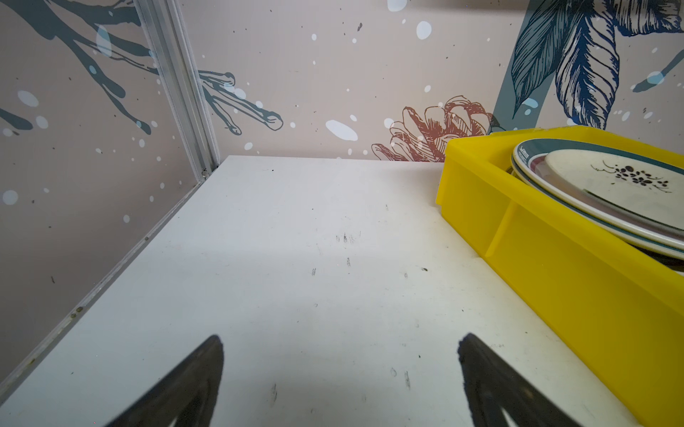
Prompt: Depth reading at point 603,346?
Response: Roughly 175 mm.

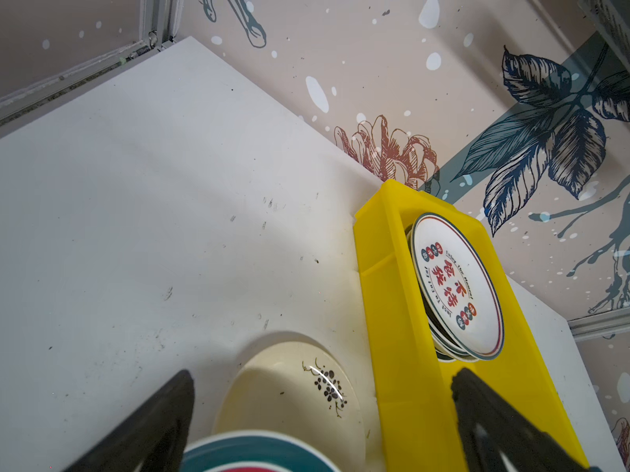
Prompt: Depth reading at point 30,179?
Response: Roughly 239 mm.

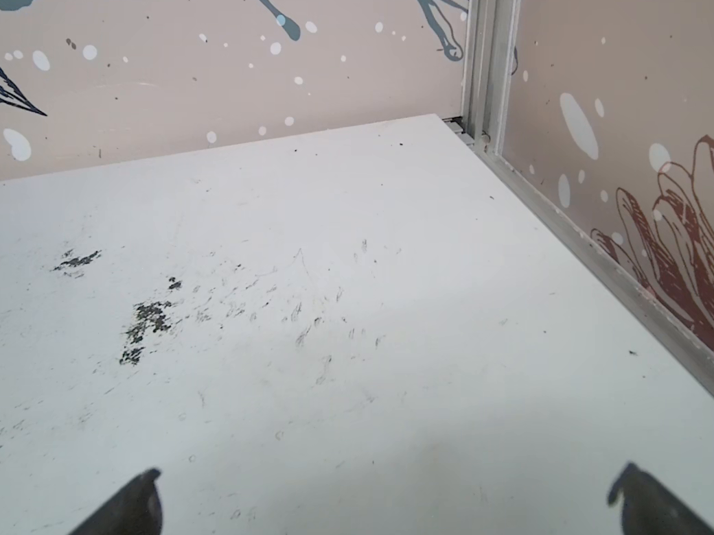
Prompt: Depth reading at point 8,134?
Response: Roughly 431 mm.

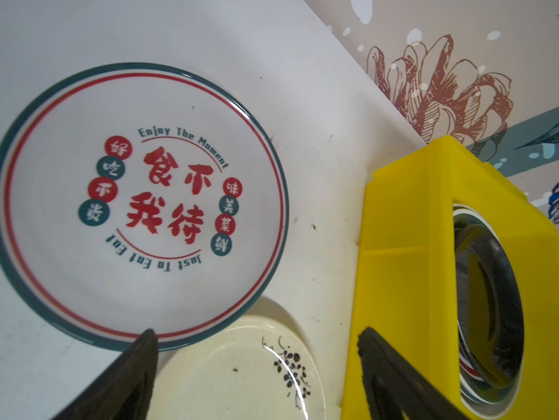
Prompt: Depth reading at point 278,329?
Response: Roughly 199 mm.

